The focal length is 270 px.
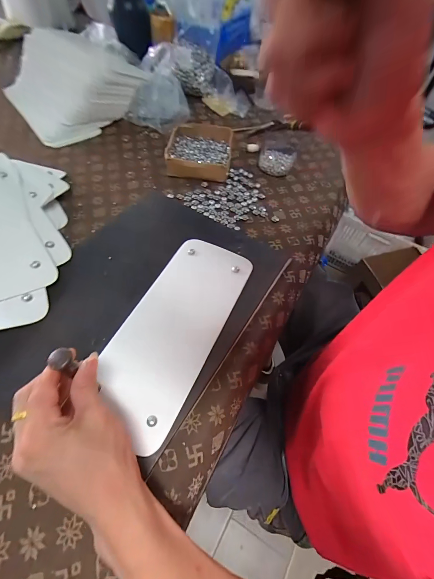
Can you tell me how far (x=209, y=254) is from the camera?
17.23 inches

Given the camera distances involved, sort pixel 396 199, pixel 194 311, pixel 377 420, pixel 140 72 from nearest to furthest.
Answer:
pixel 377 420 < pixel 396 199 < pixel 194 311 < pixel 140 72

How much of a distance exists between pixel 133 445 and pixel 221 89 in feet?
2.634

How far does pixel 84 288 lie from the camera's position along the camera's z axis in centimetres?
39.9

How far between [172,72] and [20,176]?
434 mm

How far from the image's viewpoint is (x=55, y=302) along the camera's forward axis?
377 millimetres

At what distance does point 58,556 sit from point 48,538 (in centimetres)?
1.8

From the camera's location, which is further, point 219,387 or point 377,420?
point 219,387

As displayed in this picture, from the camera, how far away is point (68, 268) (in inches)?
16.11

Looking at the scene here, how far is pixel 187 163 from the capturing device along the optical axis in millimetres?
530

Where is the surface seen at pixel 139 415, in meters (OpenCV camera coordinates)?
(-0.088, 0.142, 0.310)

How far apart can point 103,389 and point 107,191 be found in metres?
0.370

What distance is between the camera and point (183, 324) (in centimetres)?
38.2

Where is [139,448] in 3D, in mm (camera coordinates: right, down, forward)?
(-83, 170, 294)

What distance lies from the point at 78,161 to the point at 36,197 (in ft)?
0.517

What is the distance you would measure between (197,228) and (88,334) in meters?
0.237

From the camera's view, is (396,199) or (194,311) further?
(194,311)

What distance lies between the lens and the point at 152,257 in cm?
43.1

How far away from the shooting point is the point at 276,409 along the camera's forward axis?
1.484 feet

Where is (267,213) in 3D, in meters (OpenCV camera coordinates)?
(0.094, -0.142, 0.511)

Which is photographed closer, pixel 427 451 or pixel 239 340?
pixel 427 451

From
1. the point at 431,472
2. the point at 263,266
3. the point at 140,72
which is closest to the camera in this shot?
the point at 431,472

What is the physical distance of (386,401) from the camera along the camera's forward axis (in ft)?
0.691
